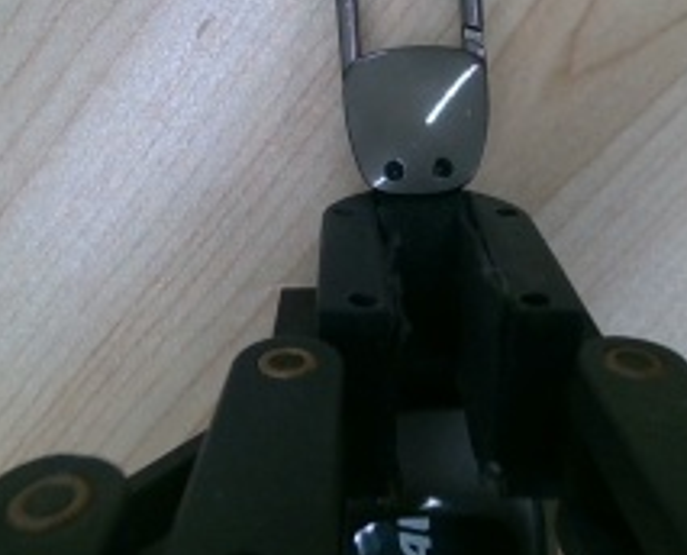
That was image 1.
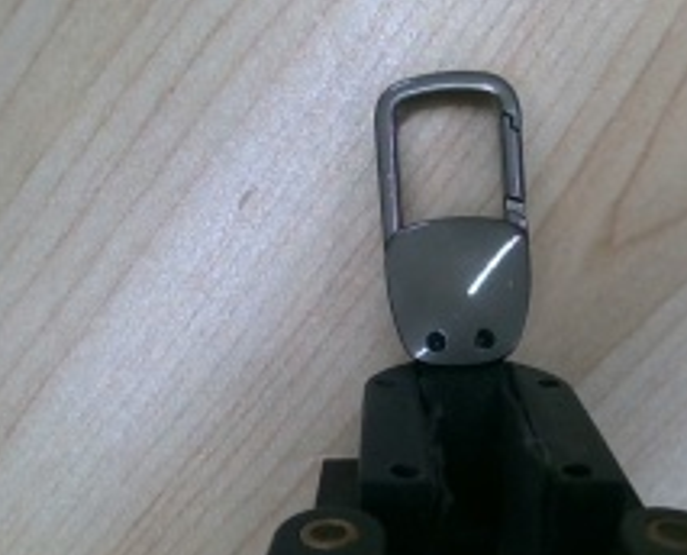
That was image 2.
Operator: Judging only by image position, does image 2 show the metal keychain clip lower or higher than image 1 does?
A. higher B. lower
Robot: B. lower
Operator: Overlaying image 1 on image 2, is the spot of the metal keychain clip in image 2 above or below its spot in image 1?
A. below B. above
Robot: A. below
